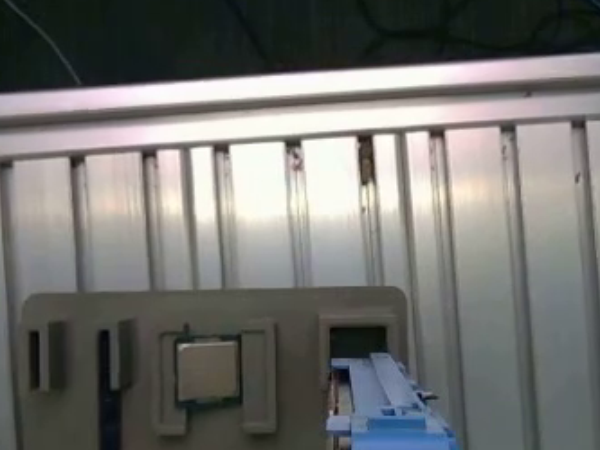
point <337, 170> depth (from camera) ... 15.8 inches
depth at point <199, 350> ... 14.8 inches
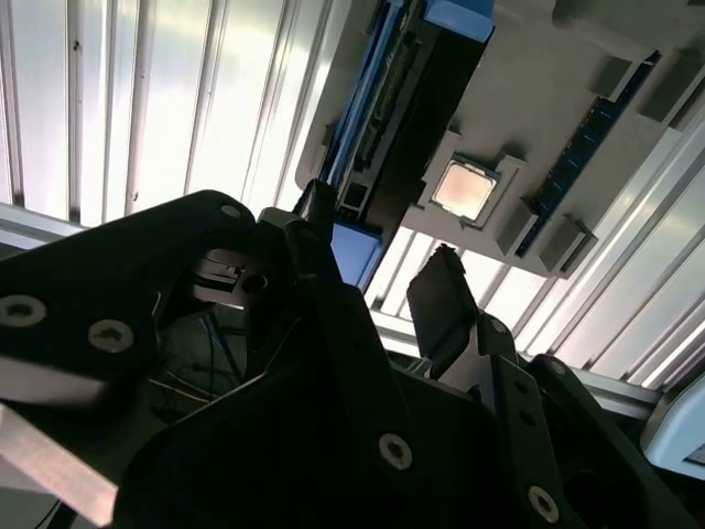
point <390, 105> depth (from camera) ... 5.0 inches
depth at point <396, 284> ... 13.7 inches
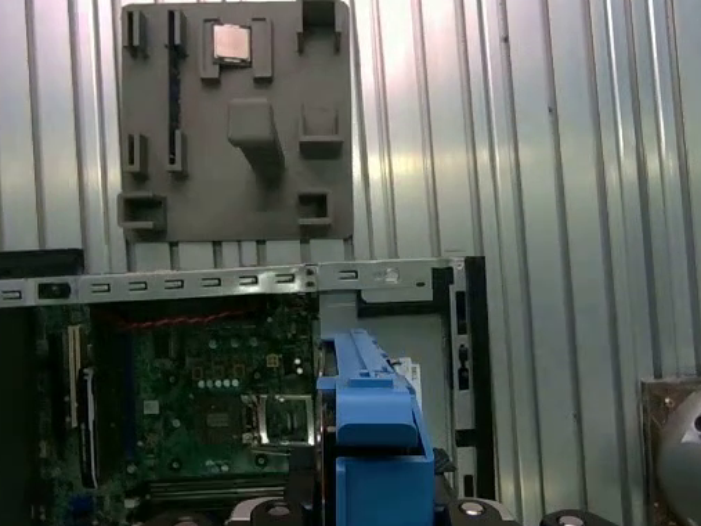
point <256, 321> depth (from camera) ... 18.8 inches
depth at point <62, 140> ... 19.4 inches
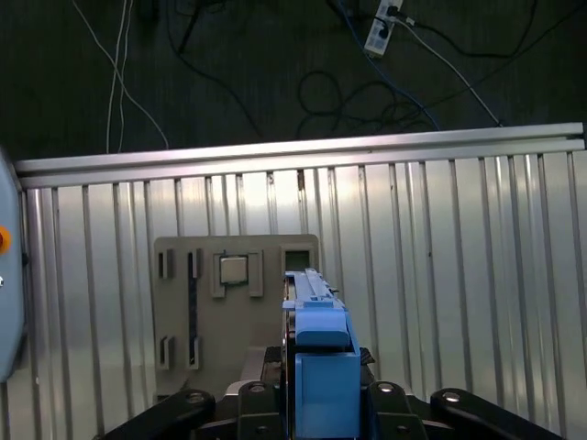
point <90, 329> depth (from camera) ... 18.3 inches
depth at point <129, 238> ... 18.4 inches
